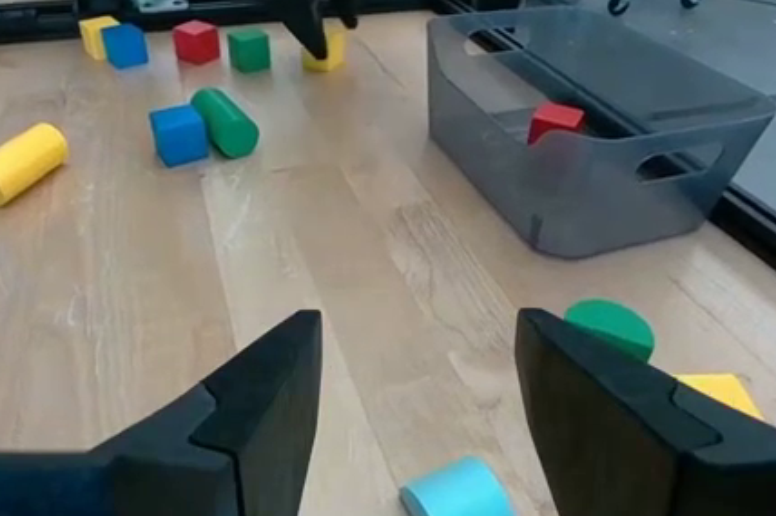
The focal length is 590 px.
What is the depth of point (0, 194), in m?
0.352
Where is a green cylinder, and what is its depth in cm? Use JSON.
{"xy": [234, 131], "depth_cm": 40.5}
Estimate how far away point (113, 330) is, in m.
0.286
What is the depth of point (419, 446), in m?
0.241
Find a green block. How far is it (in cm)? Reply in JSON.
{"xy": [601, 315], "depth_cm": 26.0}
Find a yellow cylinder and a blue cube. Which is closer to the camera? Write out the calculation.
Yellow cylinder: pixel (11, 167), depth ≈ 36.0 cm
Blue cube: pixel (176, 122), depth ≈ 39.6 cm
Depths: 36.0 < 39.6
Answer: yellow cylinder
